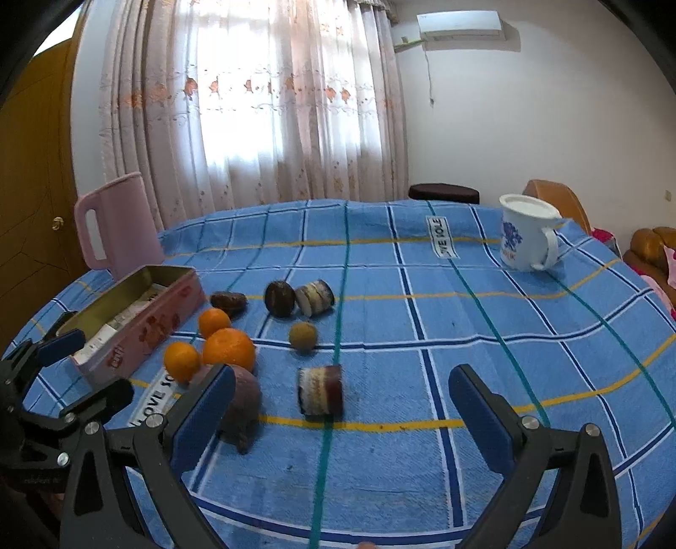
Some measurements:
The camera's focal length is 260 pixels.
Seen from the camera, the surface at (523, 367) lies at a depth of 170 mm.
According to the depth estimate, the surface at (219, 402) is 89 mm from the camera.
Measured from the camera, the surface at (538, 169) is 1595 mm away.
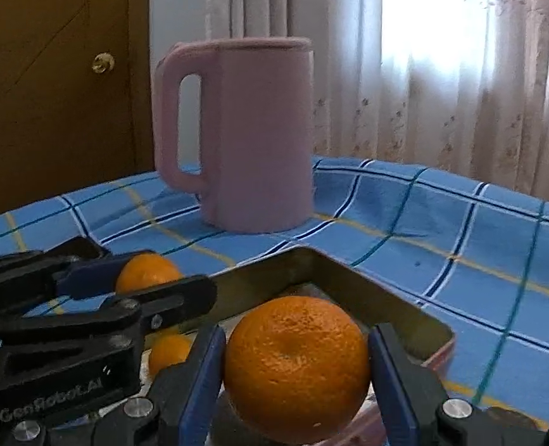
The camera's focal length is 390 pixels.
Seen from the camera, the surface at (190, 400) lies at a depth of 80 mm.
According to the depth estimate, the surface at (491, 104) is 1191 mm from the camera.
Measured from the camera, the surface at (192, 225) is 453 mm away.
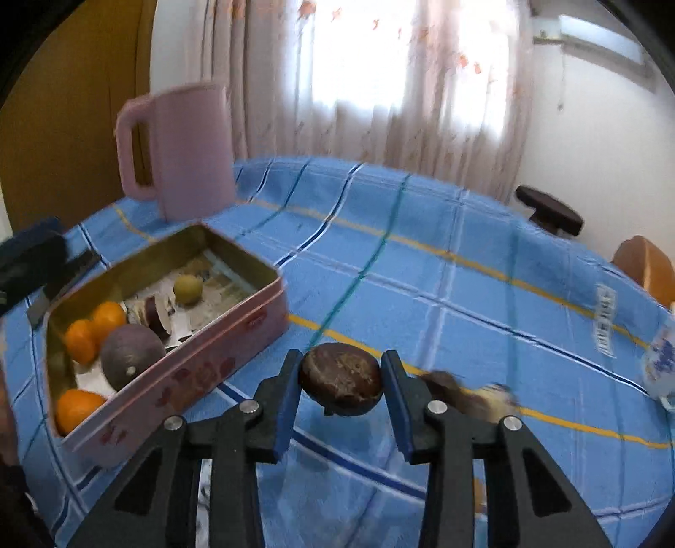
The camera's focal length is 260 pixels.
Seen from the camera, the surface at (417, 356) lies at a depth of 180 mm.
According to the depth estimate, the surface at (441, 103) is 1070 mm from the camera.
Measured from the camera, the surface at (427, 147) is 1192 mm away.
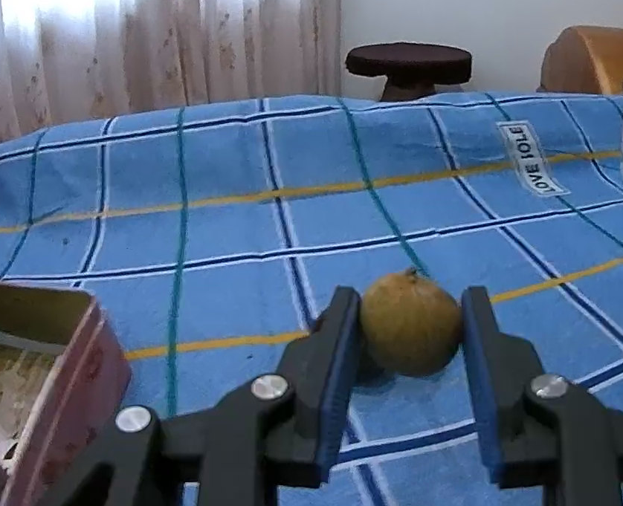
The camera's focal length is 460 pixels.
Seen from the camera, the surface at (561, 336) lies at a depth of 216 mm.
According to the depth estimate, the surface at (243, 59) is 1682 mm from the camera.
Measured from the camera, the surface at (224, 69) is 1602 mm away.
